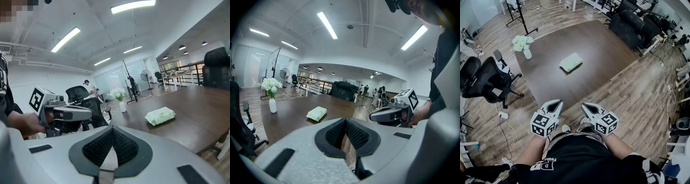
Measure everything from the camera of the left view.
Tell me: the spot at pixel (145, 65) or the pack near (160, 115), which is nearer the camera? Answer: pack near (160, 115)
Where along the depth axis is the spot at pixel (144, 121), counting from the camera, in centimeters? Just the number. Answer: 46.9
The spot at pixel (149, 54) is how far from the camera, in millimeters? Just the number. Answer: 4697
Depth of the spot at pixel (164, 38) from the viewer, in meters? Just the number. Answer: 2.645
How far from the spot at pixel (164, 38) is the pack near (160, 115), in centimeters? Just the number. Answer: 436.5
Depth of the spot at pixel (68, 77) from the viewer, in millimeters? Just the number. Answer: 3499
